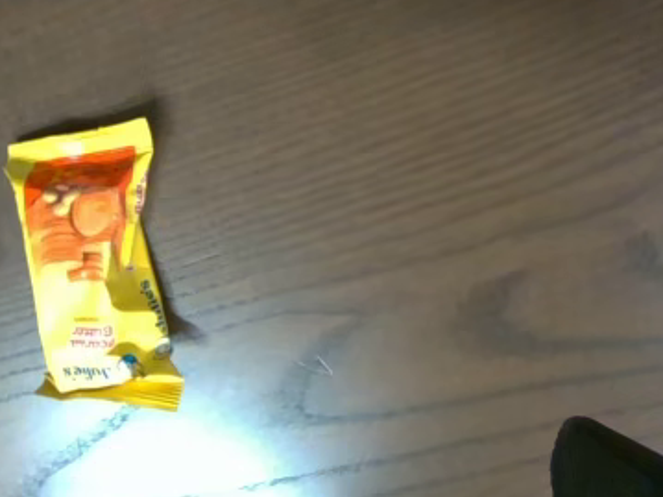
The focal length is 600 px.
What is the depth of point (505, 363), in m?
0.27
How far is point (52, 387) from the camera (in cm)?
26.0
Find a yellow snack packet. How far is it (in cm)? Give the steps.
Location: (76, 172)
Opposite edges: (76, 134), (110, 398)
Size in the image = √((110 - 76)² + (398 - 134)²) = 266 px
Real size ≈ 11.1 cm
Depth = focal length × real size / size in the image = 600 × 11.1 / 266 = 25.0 cm
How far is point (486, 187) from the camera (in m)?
0.26
